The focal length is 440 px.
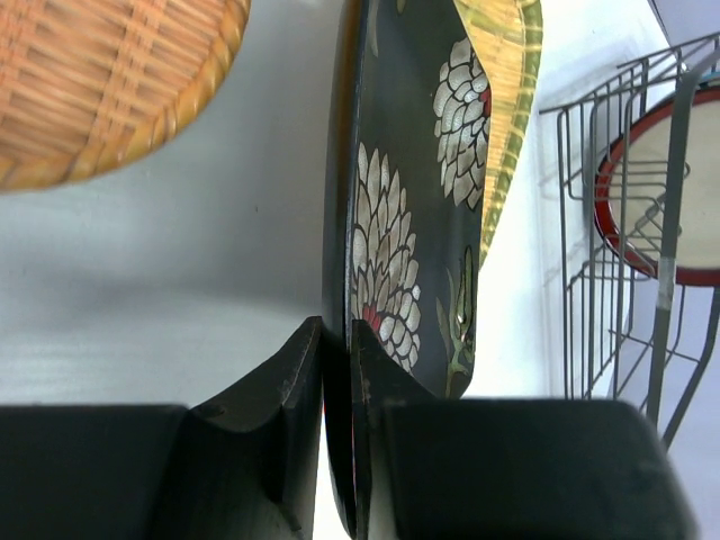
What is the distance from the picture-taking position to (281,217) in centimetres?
21.8

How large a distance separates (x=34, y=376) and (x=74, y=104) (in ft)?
0.322

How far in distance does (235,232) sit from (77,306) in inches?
2.78

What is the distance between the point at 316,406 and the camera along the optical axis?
120mm

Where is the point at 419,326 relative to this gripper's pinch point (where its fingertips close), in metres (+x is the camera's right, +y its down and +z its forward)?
(0.038, 0.009, 0.077)

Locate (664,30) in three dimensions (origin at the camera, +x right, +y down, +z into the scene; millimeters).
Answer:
(401, -319, 564)

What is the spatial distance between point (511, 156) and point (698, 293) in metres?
0.521

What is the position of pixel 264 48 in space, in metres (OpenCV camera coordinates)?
(-0.040, -0.101, 0.193)

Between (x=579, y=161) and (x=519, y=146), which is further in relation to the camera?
(x=579, y=161)

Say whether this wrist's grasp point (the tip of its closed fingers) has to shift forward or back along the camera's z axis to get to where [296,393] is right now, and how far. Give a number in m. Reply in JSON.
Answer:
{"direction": "back", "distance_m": 0.065}

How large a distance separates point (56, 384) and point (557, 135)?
1.357 feet

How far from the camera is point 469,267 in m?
0.256

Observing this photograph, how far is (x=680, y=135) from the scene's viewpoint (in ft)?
0.919

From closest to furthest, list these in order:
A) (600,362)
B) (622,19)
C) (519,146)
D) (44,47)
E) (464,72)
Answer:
(44,47)
(464,72)
(519,146)
(622,19)
(600,362)

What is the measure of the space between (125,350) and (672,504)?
0.190 metres

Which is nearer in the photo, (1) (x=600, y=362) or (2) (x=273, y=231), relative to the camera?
(2) (x=273, y=231)

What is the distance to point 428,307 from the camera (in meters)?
0.233

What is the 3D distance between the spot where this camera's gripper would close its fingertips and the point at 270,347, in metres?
0.091

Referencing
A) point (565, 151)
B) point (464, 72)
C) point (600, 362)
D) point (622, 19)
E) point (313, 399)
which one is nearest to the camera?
point (313, 399)

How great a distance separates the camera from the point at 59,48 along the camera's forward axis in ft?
0.444

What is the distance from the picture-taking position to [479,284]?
0.359 metres

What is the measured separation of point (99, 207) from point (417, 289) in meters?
0.143

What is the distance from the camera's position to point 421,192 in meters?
0.207

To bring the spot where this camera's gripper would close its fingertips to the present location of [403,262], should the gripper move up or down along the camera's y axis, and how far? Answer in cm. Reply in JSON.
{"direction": "up", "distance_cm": 2.3}

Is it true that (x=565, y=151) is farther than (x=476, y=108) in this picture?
Yes

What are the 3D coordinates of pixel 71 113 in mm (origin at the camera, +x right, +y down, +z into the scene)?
(-90, -52, 138)

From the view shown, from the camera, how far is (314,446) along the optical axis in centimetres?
11.3
